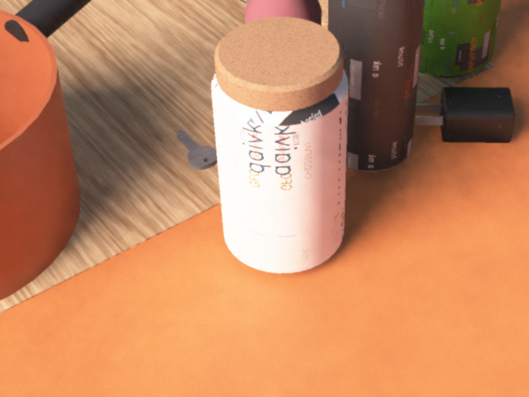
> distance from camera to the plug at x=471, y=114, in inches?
23.8
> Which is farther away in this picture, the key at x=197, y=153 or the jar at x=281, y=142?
key
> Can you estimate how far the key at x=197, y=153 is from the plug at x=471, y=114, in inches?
6.7
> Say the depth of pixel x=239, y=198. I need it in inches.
20.1
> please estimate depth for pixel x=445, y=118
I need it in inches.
23.9
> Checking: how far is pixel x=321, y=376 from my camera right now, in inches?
19.4
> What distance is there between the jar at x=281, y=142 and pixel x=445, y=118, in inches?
6.7
